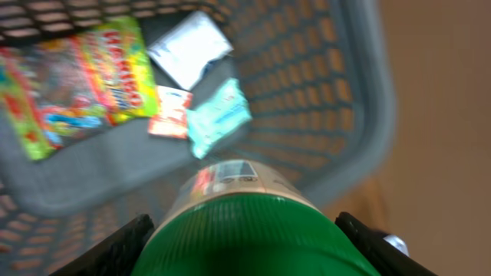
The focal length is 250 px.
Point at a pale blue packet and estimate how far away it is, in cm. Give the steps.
Position in the image: (222, 114)
Endpoints: (189, 138), (243, 95)
Apparent size = √((243 − 189)² + (138 − 95)²) = 69 px
True size ≈ 11.5 cm
Depth = focal length × true size / apparent size = 250 × 11.5 / 69 = 41.7 cm
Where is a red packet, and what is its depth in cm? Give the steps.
Position in the image: (167, 125)
Endpoints: (167, 135), (173, 88)
Apparent size = √((173 − 167)² + (135 − 88)²) = 47 px
True size ≈ 7.1 cm
Depth = focal length × true size / apparent size = 250 × 7.1 / 47 = 37.8 cm
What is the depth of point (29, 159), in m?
0.315
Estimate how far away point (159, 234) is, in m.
0.072
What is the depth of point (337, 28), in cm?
26.8
